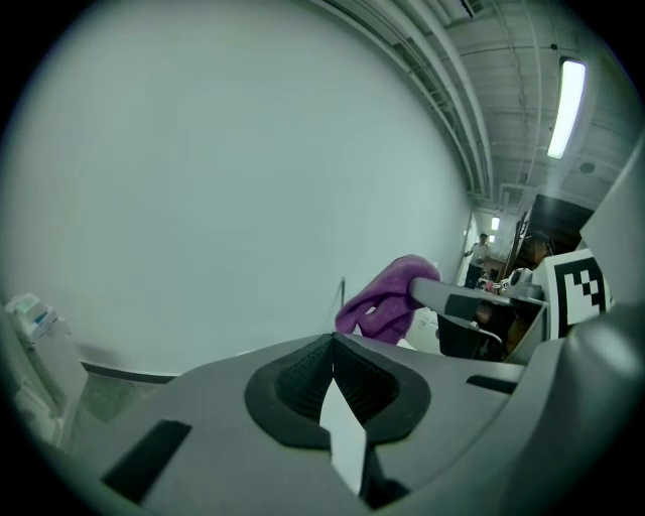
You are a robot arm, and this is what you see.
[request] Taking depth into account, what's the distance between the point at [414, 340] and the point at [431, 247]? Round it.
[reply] 116cm
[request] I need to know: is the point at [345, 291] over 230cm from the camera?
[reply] No
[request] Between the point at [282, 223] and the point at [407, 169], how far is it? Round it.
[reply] 112cm
